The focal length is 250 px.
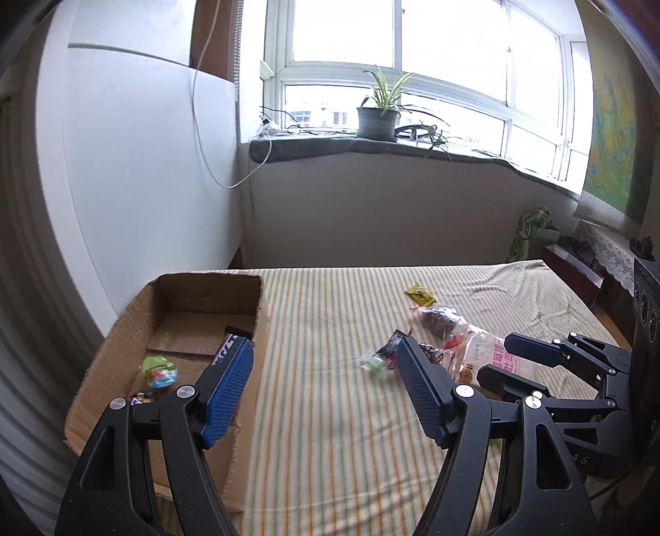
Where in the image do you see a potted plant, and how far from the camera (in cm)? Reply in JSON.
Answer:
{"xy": [378, 118], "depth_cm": 69.2}

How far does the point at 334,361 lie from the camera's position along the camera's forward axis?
10.70 inches

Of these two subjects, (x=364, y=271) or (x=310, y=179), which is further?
(x=310, y=179)

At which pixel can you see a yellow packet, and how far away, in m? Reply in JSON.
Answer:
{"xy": [420, 294], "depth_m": 0.367}

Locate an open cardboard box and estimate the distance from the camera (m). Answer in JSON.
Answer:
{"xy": [124, 330], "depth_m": 0.220}

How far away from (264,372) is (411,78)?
5.325 ft

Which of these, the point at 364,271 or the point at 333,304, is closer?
the point at 333,304

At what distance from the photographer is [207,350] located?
0.875 ft

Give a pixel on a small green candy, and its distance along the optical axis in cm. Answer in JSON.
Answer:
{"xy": [371, 363], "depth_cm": 26.9}

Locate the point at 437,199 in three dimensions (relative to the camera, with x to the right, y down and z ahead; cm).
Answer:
(37.7, -25.3, 77.2)

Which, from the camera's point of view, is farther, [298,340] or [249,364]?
[298,340]

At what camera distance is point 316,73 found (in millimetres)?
1095

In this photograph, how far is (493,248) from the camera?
35.14 inches

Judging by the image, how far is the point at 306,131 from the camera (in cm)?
93.3

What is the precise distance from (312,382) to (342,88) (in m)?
1.52

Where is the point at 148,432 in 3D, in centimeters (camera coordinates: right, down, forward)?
(-5.9, 5.3, 5.7)

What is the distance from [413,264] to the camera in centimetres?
90.1

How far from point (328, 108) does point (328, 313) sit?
1365 mm

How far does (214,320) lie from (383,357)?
0.22 meters

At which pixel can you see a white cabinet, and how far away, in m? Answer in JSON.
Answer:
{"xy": [144, 165], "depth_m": 0.265}

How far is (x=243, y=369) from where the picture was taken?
0.10 m

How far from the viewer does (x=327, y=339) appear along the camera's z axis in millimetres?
299
